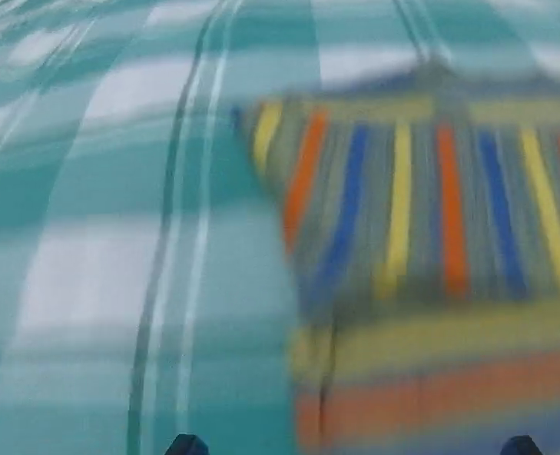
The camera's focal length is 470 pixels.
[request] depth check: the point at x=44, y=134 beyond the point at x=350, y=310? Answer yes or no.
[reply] yes
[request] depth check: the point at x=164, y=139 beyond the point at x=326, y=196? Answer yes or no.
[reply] yes
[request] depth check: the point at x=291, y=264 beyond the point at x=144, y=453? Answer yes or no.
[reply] yes
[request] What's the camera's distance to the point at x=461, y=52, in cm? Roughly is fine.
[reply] 34 cm
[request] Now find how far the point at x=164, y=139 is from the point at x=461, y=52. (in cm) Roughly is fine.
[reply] 23 cm
